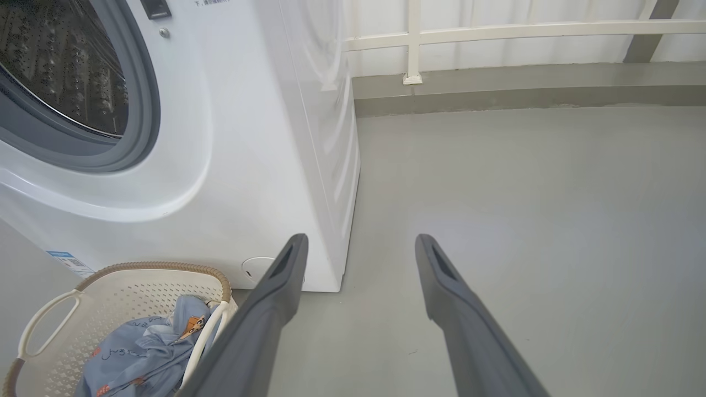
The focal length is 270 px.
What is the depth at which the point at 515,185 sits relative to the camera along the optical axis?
64.7cm

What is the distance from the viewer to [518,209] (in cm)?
59.1

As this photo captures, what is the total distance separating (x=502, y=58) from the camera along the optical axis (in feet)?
3.381

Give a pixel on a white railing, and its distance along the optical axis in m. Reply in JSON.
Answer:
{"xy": [413, 38], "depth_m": 0.924}

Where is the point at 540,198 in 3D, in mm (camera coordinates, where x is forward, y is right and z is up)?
(607, 430, -2)

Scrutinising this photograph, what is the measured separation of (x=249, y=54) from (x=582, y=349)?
0.560m

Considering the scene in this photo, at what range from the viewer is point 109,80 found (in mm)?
539

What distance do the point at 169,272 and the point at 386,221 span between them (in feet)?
1.380

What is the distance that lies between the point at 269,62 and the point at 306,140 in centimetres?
9.6

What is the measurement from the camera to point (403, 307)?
18.24 inches

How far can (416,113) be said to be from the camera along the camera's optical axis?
98.3cm

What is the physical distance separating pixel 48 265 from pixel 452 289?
0.991 meters

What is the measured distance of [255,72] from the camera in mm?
225

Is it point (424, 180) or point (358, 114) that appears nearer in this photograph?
point (424, 180)

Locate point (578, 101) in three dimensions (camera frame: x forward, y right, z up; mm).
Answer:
(880, 760, 319)

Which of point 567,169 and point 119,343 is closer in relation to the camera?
point 119,343

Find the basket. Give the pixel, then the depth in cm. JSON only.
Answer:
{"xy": [144, 268], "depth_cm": 44.7}

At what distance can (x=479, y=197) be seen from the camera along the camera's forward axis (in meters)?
0.635

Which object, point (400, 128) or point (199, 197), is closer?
point (199, 197)
